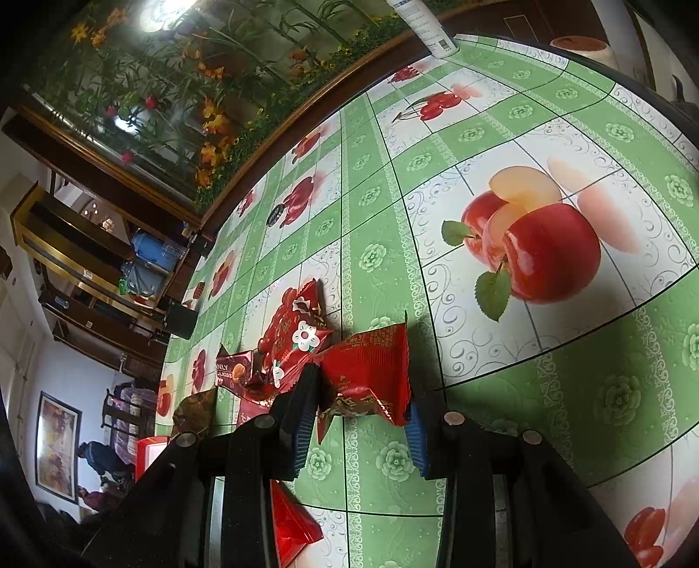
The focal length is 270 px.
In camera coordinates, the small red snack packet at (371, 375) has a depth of 10.3cm.
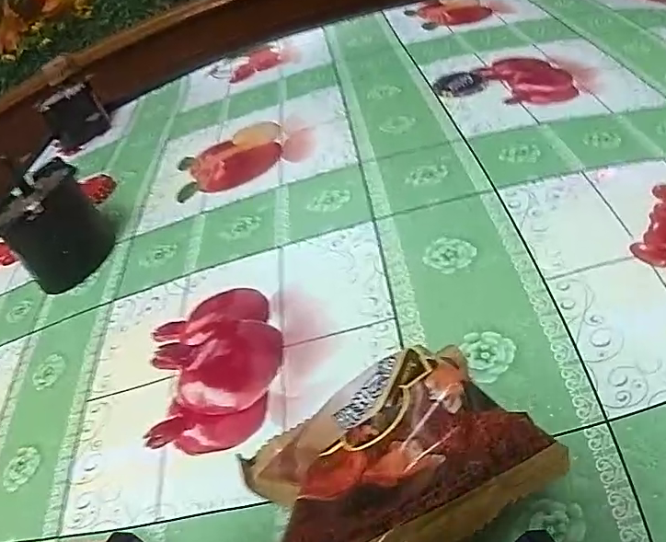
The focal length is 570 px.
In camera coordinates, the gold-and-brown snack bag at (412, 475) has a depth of 12.2cm.
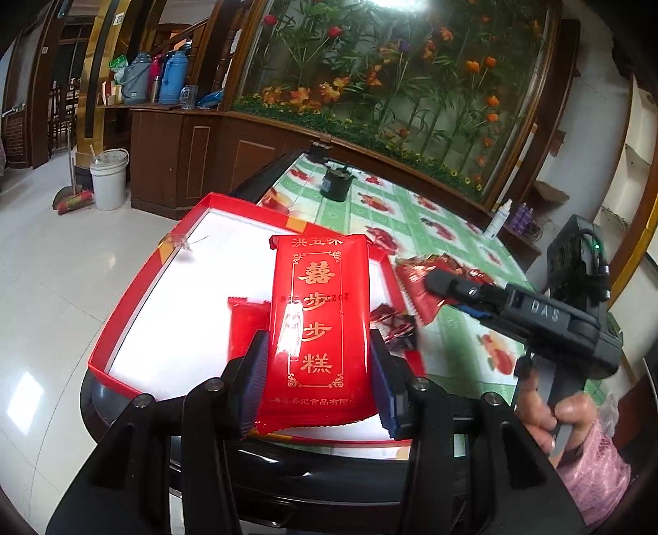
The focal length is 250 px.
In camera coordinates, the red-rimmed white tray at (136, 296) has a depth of 16.4cm.
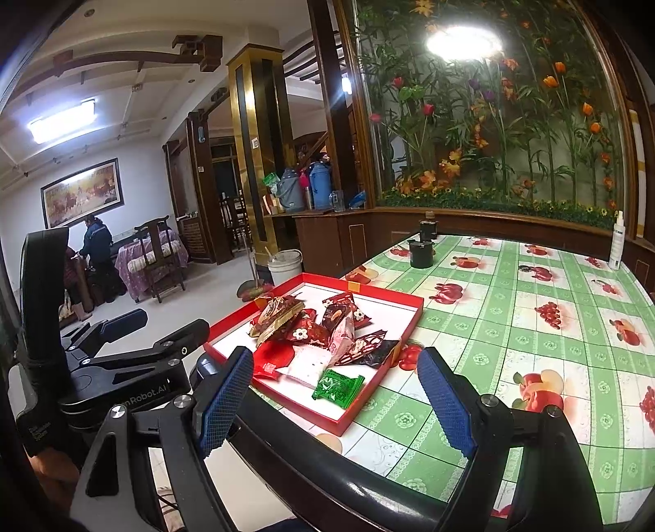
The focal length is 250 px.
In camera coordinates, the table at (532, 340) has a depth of 28.3cm.
